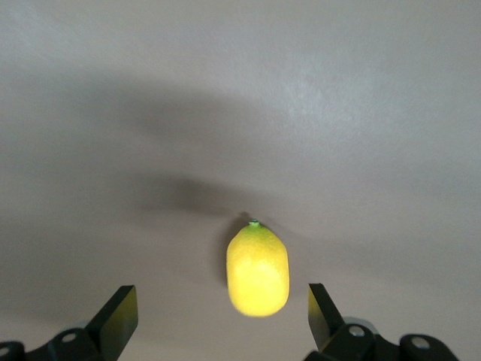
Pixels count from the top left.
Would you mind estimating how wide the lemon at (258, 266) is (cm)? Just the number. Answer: 5.3
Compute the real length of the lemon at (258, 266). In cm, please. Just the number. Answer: 8.3
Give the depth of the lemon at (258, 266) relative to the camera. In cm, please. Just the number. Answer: 23.7
